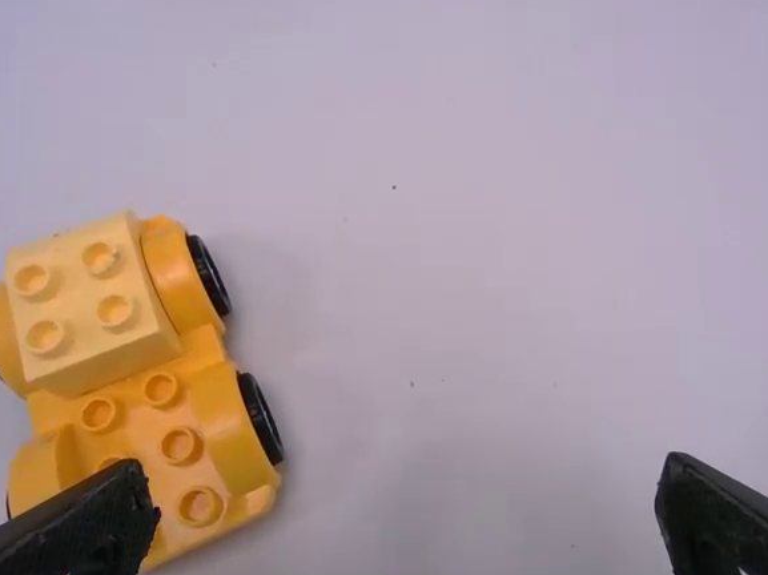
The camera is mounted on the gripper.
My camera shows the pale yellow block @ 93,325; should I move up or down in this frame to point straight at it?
Up.
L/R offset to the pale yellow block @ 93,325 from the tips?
7.6 cm to the left.
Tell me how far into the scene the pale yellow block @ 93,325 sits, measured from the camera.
12.7 cm.
